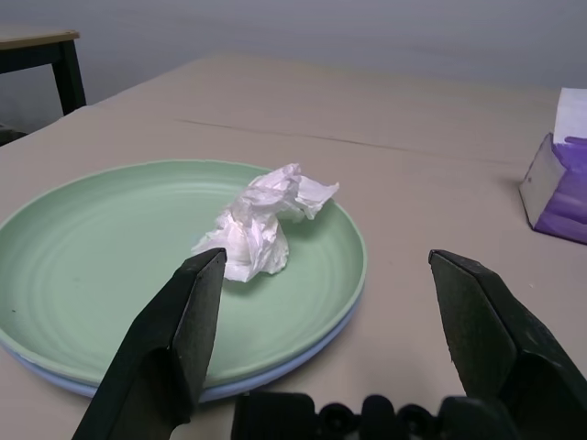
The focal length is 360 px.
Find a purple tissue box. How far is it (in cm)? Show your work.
Pixel: (553, 188)
Endpoints: (553, 143), (553, 235)
Span in the image = 235 - 143 = 92 px
Real span ≈ 7.6 cm
Depth = focal length × real span / span in the image = 360 × 7.6 / 92 = 29.7 cm
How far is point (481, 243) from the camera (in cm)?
27.9
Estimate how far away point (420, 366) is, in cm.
17.8
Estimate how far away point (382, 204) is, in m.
0.320
